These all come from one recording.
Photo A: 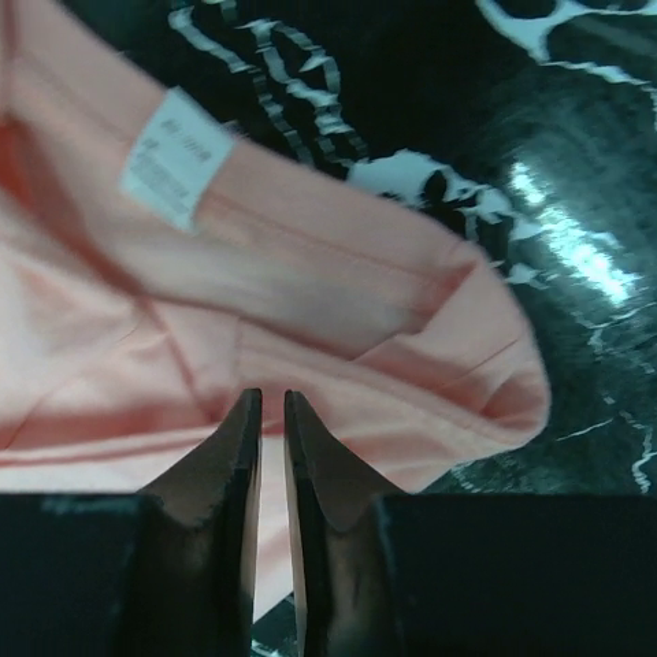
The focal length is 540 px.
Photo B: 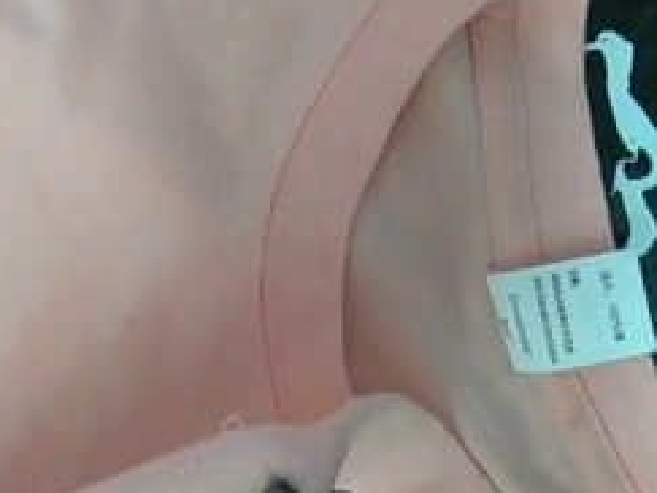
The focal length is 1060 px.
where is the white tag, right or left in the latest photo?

right

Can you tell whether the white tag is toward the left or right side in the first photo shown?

left

